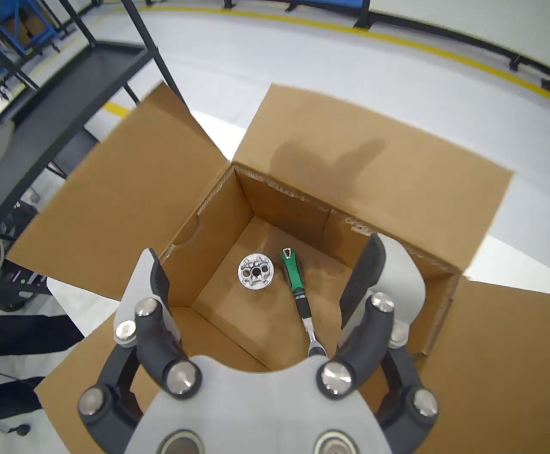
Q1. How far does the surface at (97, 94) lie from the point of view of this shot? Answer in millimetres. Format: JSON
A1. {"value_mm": 510}

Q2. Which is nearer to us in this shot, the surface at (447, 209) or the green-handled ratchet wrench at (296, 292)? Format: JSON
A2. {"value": "surface at (447, 209)"}

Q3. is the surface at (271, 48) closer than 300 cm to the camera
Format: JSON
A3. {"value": true}

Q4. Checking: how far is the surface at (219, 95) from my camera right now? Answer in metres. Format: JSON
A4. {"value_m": 1.493}

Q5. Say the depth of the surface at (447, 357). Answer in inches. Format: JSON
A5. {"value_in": 7.1}

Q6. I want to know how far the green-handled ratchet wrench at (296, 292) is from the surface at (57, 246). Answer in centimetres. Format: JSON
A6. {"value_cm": 30.4}

